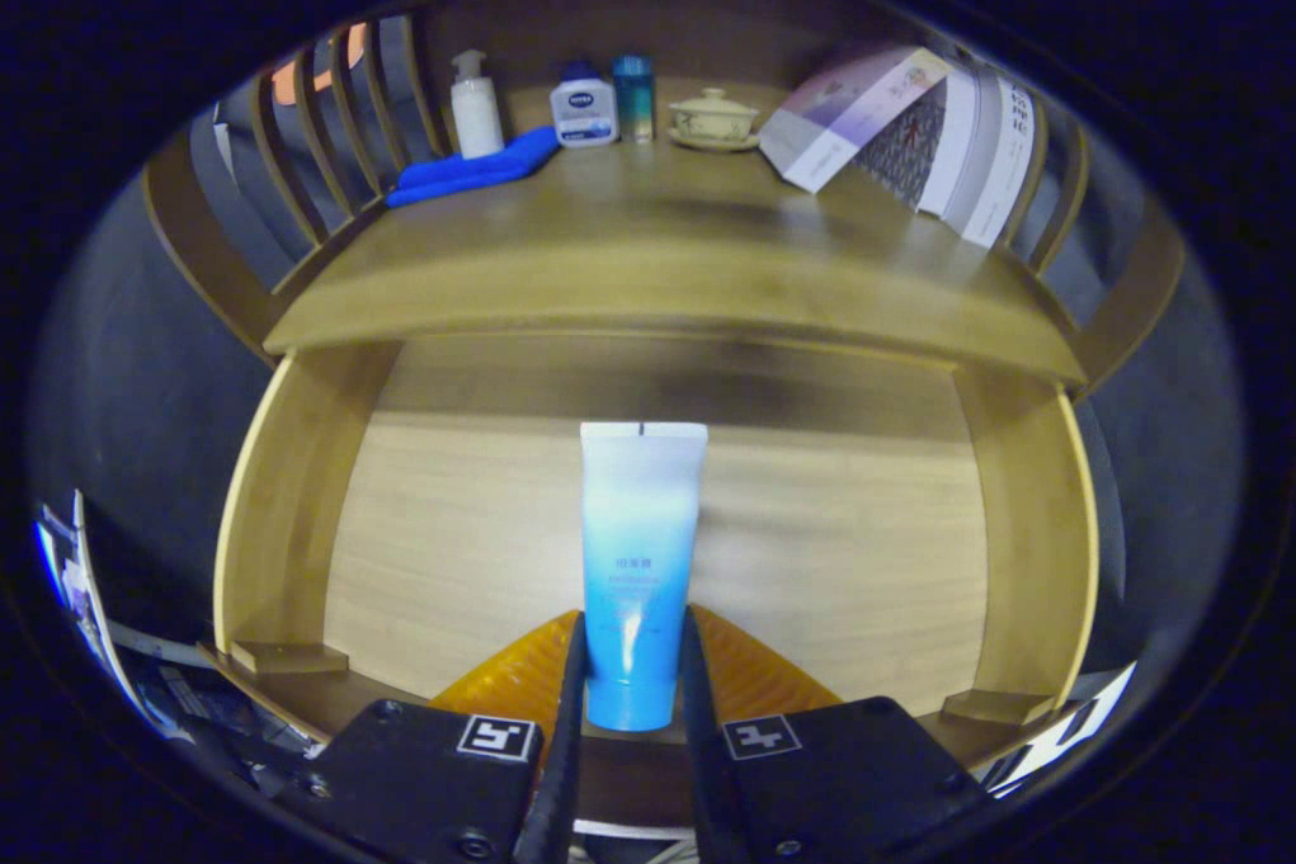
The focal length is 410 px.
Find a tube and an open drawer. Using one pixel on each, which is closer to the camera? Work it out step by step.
Tube: at (640, 561), depth ≈ 11.5 cm
Open drawer: at (453, 537), depth ≈ 23.5 cm
Comparison: 11.5 < 23.5
Closer: tube
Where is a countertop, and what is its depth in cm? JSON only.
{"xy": [656, 249], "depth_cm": 17.8}
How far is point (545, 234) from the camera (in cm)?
19.3
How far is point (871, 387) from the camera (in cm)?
27.8
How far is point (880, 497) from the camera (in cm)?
23.8
